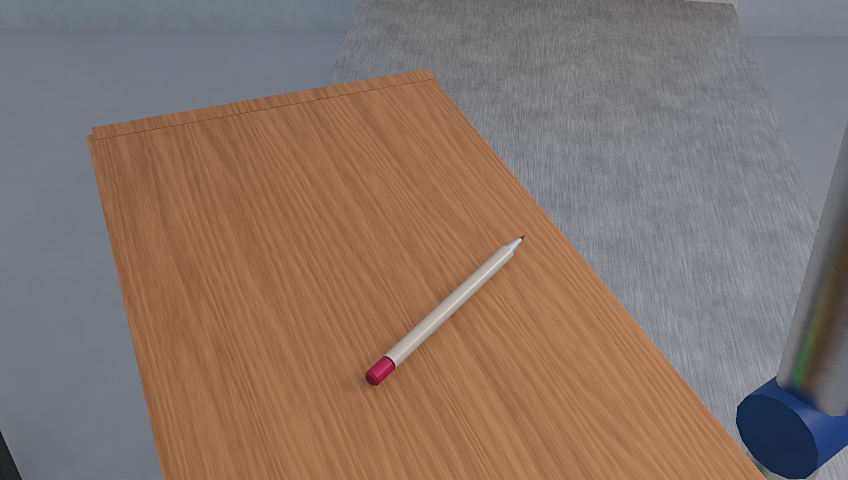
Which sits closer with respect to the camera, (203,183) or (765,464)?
(203,183)

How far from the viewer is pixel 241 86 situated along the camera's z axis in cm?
324.4

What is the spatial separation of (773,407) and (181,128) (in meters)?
0.605

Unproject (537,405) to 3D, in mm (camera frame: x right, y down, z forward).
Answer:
(45, 66, 347)

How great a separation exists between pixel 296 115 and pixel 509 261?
16.8 centimetres

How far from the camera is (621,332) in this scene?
0.379 meters

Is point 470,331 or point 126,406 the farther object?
point 126,406

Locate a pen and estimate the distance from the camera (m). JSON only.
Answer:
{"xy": [440, 314], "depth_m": 0.374}

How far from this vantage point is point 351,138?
48.8 centimetres

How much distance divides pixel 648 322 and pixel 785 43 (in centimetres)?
291.1

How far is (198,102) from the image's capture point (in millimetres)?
3148

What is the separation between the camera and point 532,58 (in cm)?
175.2

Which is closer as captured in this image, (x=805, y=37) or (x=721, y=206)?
(x=721, y=206)

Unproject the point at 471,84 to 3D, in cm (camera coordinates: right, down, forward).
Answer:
(9.1, -29.7, 166.5)

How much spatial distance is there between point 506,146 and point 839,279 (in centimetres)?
83.4

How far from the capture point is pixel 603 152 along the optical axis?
150.3 cm

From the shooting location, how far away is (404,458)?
0.325 meters

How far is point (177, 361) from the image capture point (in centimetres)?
35.8
